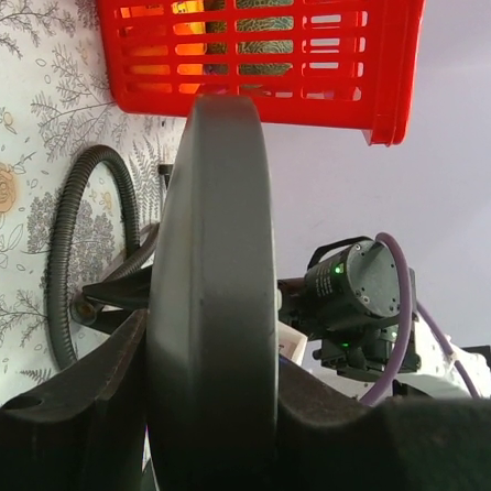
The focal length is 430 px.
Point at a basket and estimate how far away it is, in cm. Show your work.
Position in the image: (292, 65)
Edges: (108, 73), (415, 73)
Apparent size = 415 - 108 = 307 px
Actual size ≈ 24.2 cm
Distance from the camera = focal length * actual size / apparent size = 430 * 24.2 / 307 = 33.9 cm
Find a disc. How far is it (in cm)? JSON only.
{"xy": [210, 275], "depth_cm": 7.3}
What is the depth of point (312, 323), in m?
0.347
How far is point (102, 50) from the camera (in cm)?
36.8
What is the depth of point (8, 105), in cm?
25.8
